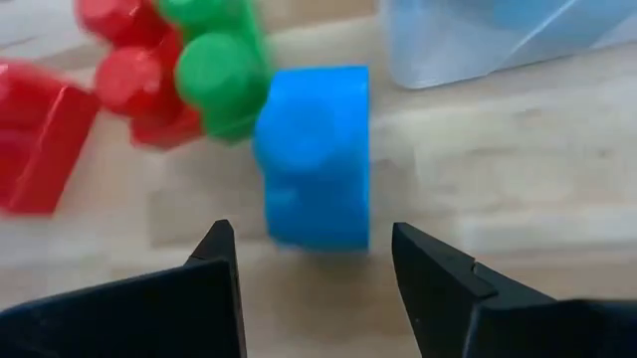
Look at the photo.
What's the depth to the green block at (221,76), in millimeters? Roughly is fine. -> 106
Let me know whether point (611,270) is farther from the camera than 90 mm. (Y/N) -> Y
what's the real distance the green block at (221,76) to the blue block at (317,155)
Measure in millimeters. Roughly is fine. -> 46
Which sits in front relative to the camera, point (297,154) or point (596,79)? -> point (297,154)
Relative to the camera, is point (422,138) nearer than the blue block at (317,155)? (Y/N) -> N
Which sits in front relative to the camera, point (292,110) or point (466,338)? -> point (466,338)
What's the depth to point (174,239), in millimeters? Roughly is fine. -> 142
